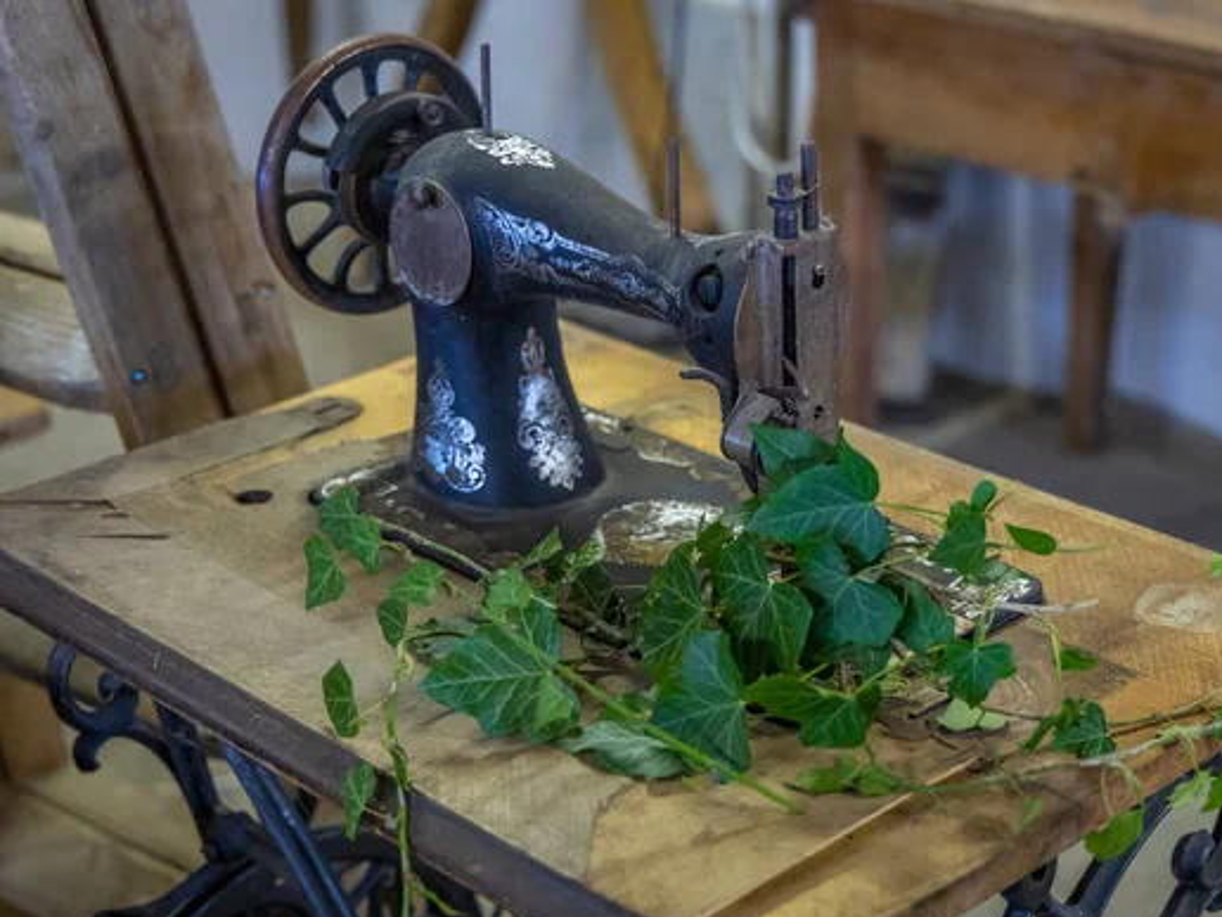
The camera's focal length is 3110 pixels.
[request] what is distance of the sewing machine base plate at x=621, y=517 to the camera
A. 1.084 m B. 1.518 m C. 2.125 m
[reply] B.
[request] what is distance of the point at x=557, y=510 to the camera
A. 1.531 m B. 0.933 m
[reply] A.
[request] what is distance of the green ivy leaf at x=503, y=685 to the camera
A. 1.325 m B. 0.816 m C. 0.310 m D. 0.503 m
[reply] A.
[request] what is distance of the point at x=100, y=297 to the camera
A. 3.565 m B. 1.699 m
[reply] B.
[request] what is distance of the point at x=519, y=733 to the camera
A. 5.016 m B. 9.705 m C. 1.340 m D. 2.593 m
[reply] C.
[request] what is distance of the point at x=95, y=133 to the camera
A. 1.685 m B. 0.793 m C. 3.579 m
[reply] A.
